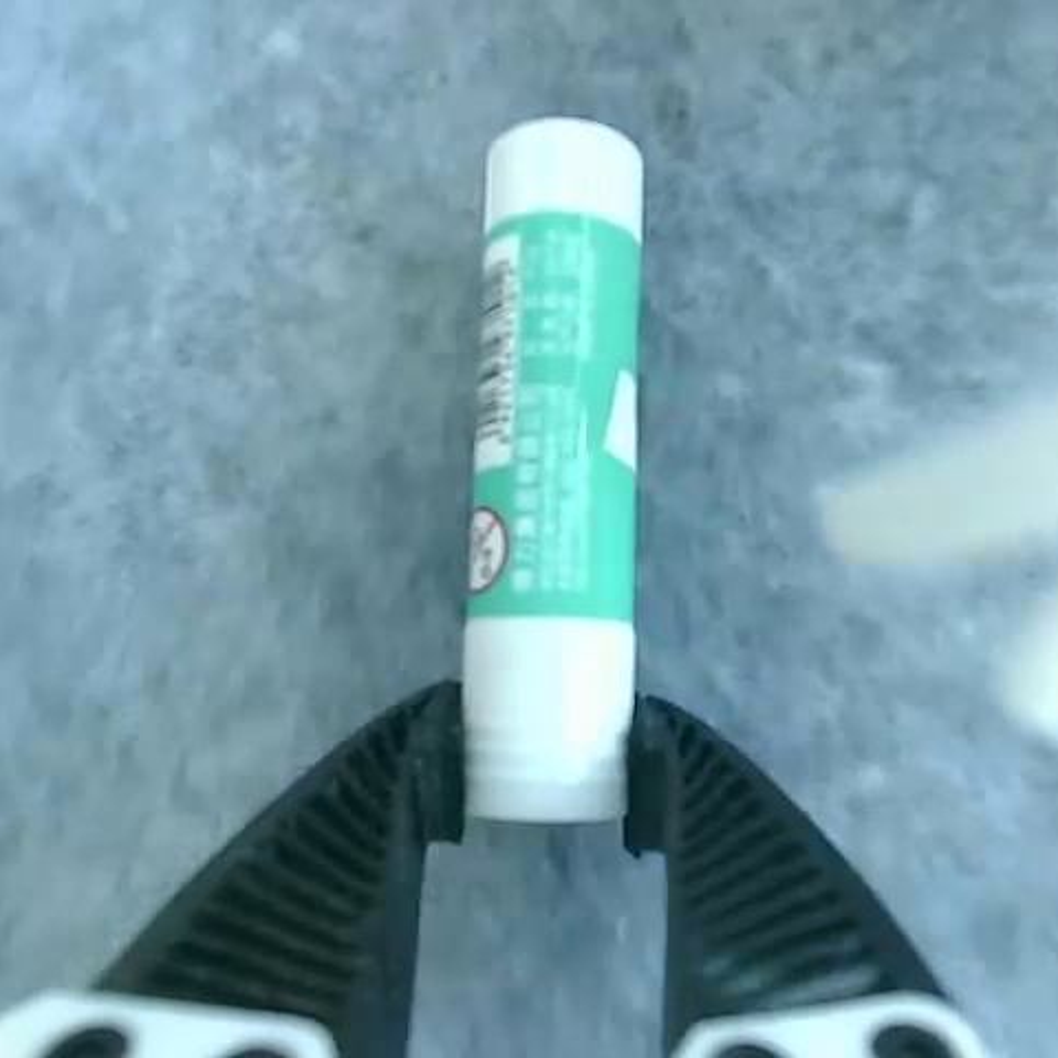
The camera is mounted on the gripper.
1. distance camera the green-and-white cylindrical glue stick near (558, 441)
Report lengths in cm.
Its depth is about 11.3 centimetres.
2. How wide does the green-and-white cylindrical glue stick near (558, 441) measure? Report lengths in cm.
About 1.9 centimetres.
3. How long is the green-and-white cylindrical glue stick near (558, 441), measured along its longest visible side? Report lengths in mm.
Looks like 81 millimetres.
